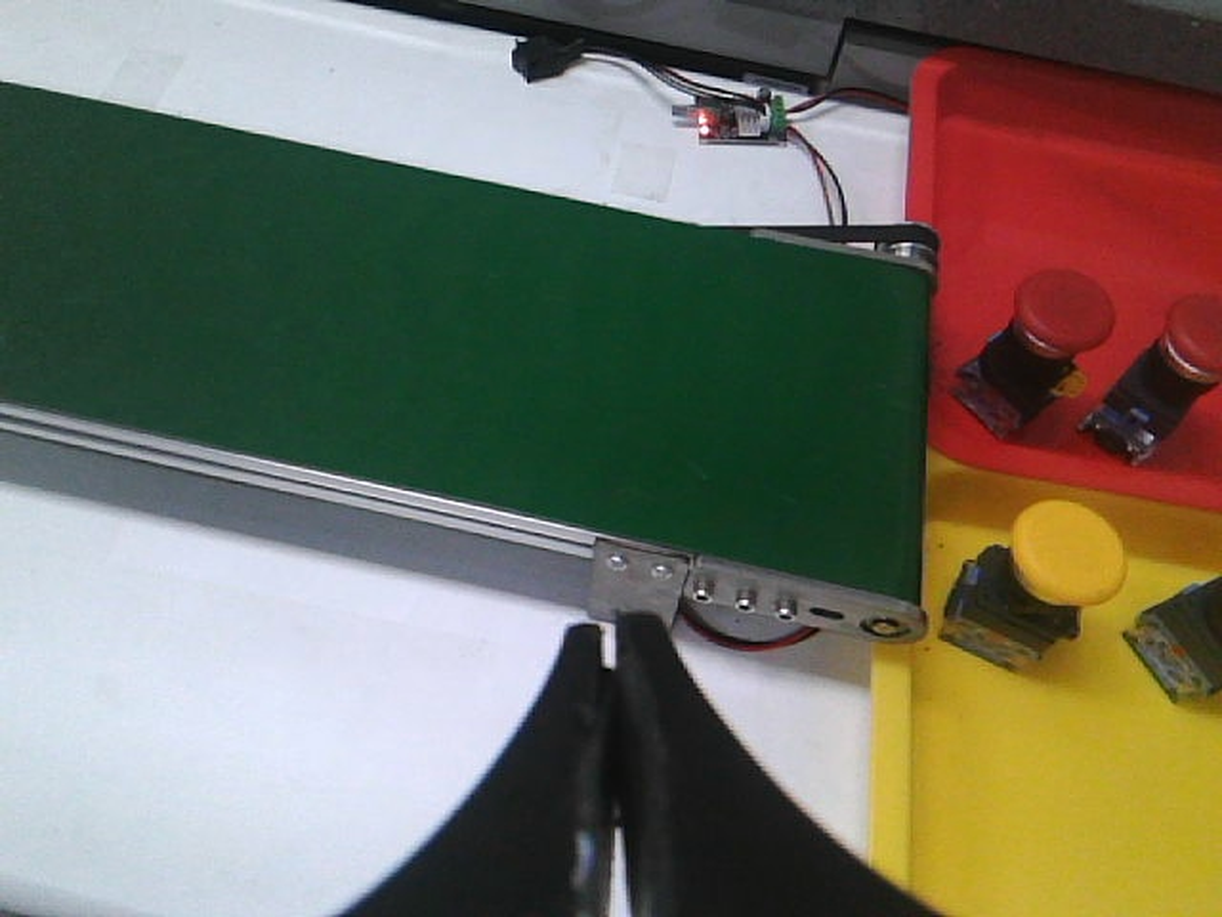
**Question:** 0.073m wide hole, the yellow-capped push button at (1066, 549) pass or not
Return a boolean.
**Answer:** true

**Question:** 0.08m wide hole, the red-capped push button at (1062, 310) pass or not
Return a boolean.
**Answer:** true

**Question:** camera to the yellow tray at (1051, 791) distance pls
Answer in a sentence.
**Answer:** The camera is 0.349m from the yellow tray at (1051, 791).

